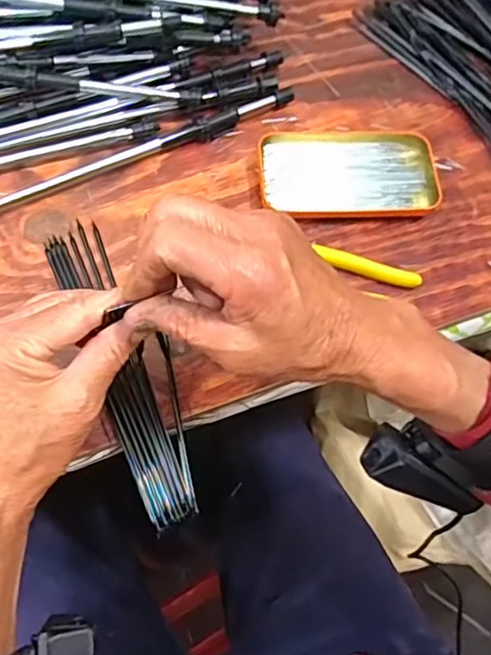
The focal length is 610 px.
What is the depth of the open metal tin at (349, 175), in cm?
51.2
